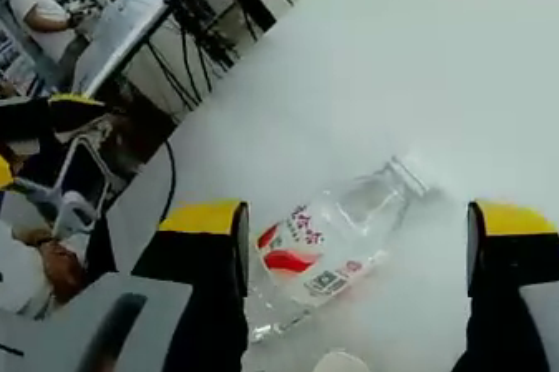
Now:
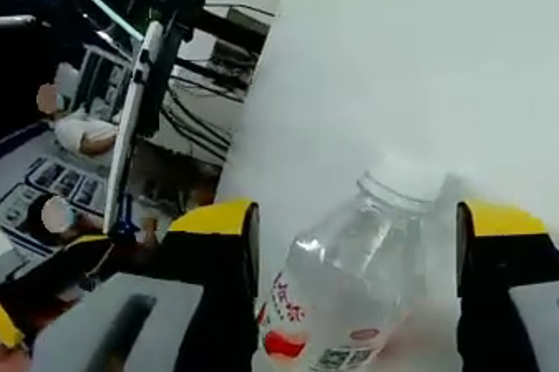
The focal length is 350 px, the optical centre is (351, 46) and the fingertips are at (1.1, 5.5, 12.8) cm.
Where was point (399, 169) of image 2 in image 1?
[414, 160]
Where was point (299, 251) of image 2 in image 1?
[322, 195]
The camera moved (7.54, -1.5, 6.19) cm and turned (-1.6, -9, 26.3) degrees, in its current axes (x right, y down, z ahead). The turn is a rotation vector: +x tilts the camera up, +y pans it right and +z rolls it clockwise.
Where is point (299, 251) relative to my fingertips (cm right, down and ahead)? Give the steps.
Same point in image 1: (322, 195)
Lens distortion: too large to triangulate
Estimated depth: about 13.3 cm
Right of the camera: about -2.3 cm
Down from the camera: about 9.0 cm
From the fingertips = (right, down, depth) - fingertips = (-2.3, 9.0, 13.3) - (1.1, 5.5, 12.8) = (-3.4, 3.5, 0.5) cm
Would closing now pinch that exact spot? no
